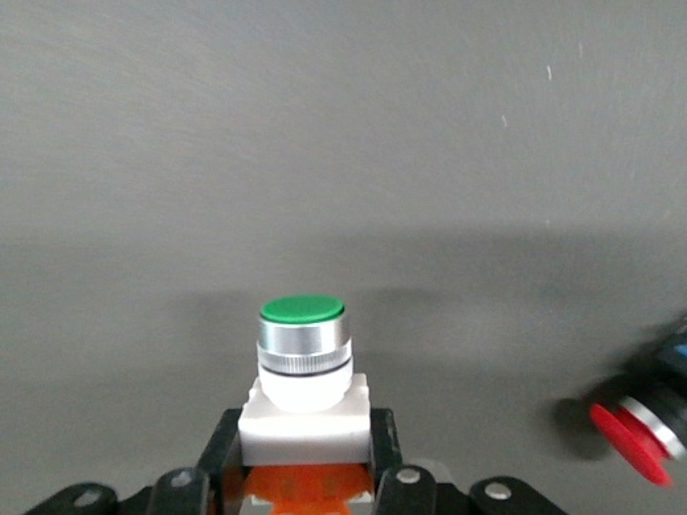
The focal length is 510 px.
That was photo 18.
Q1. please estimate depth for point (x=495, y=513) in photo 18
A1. 0.102 metres

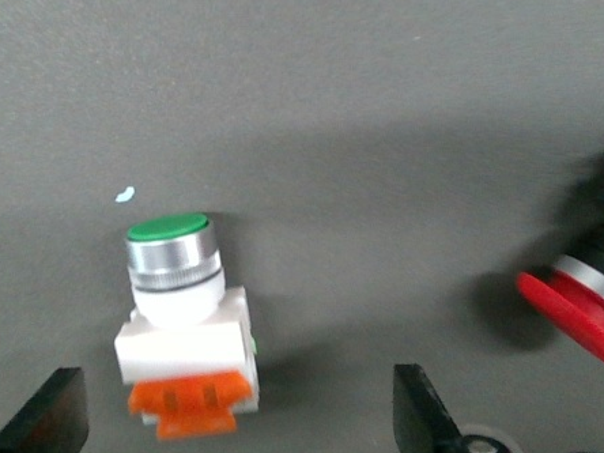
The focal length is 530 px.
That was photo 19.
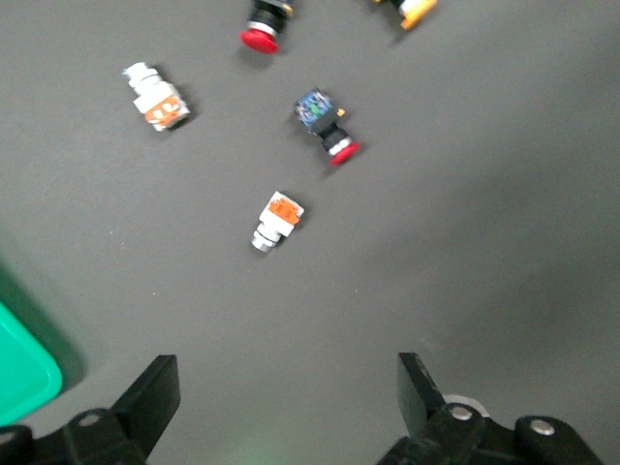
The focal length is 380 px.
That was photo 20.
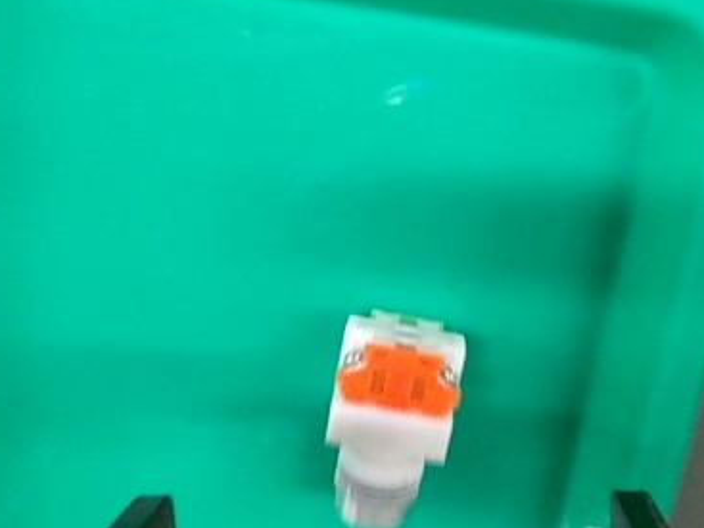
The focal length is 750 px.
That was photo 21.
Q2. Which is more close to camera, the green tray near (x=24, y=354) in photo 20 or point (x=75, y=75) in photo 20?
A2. point (x=75, y=75) in photo 20

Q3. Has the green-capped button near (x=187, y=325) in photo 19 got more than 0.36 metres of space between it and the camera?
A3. nope

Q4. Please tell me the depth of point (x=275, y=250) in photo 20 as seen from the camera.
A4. 0.449 metres

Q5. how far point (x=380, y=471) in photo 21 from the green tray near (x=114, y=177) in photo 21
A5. 0.122 metres

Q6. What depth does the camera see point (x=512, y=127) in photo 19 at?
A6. 0.171 metres

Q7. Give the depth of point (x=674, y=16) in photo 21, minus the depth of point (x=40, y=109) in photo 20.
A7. -0.212 metres

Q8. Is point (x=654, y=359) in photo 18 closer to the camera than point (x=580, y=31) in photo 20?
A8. yep

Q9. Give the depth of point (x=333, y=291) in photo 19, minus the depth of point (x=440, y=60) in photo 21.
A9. -0.035 metres

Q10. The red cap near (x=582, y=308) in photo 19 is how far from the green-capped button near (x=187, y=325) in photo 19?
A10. 0.116 metres

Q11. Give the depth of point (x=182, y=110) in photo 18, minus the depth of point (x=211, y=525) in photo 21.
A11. -0.067 metres

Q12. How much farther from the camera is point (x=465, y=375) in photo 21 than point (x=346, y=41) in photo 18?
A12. 0.046 metres

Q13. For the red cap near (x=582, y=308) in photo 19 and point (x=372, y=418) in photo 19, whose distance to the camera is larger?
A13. point (x=372, y=418) in photo 19

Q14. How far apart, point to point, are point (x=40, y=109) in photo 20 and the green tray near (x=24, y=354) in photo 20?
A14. 0.294 metres

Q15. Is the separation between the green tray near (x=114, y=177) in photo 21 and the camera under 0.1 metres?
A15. nope

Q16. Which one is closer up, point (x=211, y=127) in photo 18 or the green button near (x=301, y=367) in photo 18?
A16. the green button near (x=301, y=367) in photo 18

